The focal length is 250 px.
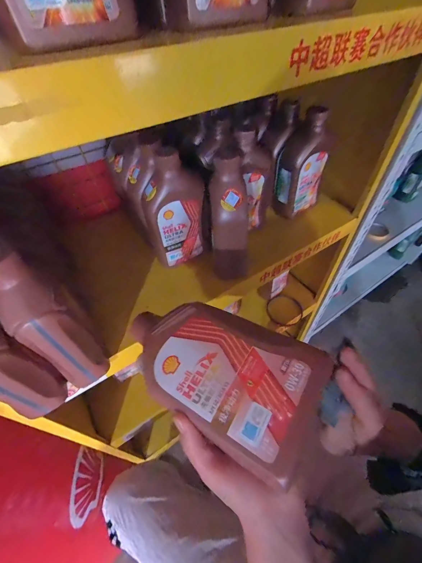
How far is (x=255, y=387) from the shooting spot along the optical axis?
20.8 cm

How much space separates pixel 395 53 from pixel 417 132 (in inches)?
9.80

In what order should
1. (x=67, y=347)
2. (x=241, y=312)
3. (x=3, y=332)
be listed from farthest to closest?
(x=241, y=312)
(x=67, y=347)
(x=3, y=332)

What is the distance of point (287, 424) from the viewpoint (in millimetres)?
187

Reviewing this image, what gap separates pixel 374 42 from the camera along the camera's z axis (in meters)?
0.304

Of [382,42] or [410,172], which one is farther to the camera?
[410,172]

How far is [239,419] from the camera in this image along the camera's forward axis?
198 mm

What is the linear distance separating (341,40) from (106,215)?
1.659 ft

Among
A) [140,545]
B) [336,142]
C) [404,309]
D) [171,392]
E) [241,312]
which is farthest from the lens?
[404,309]

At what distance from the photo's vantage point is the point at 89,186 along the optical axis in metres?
0.553

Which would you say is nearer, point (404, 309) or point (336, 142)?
point (336, 142)

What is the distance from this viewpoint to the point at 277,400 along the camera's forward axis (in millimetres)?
198

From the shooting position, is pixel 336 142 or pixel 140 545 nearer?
pixel 140 545

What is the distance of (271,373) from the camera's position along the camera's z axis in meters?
0.213

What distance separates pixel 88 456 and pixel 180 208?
0.634 meters

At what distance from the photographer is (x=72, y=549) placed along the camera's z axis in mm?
894

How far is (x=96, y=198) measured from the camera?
0.567 m

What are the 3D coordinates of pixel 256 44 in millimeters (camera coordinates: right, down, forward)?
(48, -251, 267)

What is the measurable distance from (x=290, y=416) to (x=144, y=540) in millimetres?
499

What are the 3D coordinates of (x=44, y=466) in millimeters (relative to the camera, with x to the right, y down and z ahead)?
(-682, 760, 1035)

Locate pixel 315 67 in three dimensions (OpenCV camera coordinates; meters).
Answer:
(0.115, -0.237, 0.279)

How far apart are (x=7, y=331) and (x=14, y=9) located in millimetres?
274

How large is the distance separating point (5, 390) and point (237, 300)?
679mm
